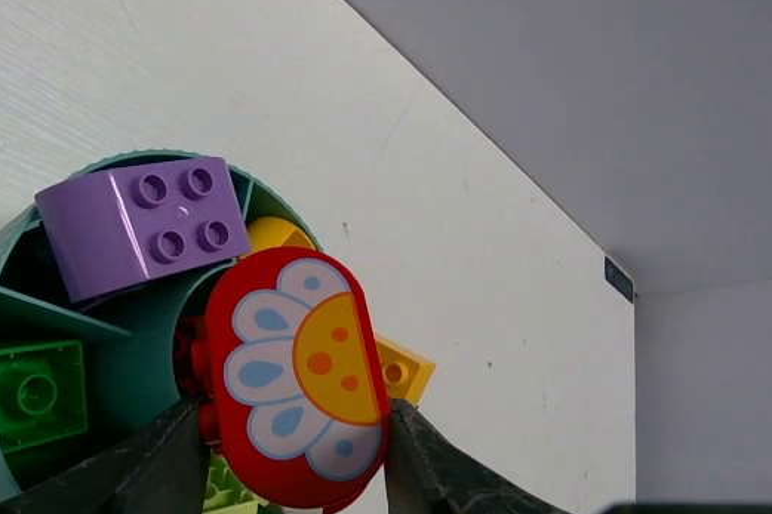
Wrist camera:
Assess: is the purple brick seen at (126, 227) narrow enough for a finger spread of 1.4cm? (Y/N)
N
Image-space vertical direction of the purple brick seen at (126, 227) relative to the green brick seen at (34, 379): up or down?
up
